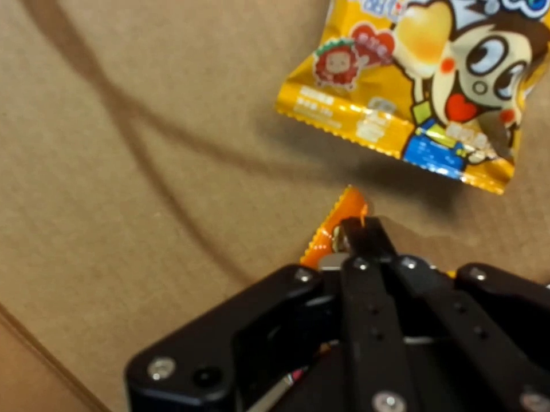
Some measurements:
Quick one: point 389,31 or point 238,188, which is farther out from the camera? Tell me briefly. -> Point 238,188.
10 in — is point 514,286 closer than that to the camera? Return a boolean. -> true
What distance separates point 486,21 from point 389,31? Answer in a sentence. -> It's about 1.0 in.
Is point 336,36 more distant from the camera than 12 in? Return a boolean. -> false
More than 9 in between the camera and point 486,21? Return a boolean. -> false
What's the depth of point 262,305 in this frame? Answer in a sentence. -> It's about 4.2 in away.
